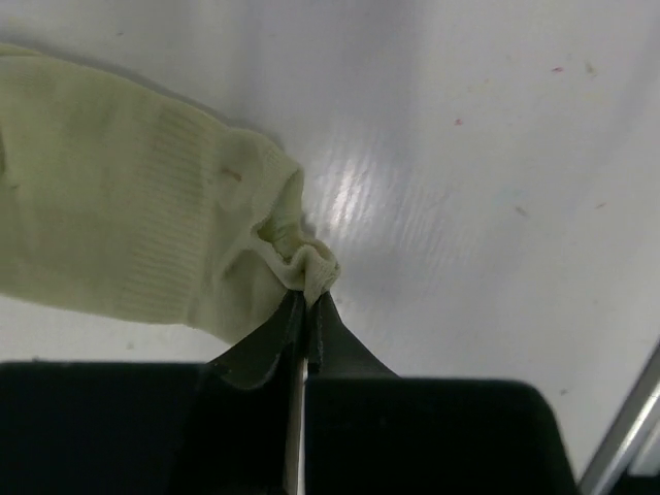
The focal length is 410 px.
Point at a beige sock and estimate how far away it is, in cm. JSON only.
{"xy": [150, 211], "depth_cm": 13.6}
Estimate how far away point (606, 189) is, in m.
0.17
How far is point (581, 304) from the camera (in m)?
0.20
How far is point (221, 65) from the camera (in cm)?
12.7
